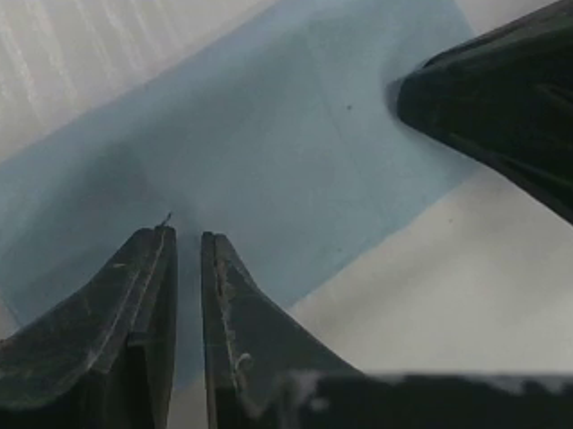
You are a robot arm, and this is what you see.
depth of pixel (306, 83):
174 millimetres.
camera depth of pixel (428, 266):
196 millimetres.
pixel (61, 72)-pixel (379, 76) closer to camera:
Pixel (61, 72).
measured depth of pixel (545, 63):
152 millimetres.
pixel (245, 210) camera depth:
170 millimetres.
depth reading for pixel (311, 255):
179 millimetres.
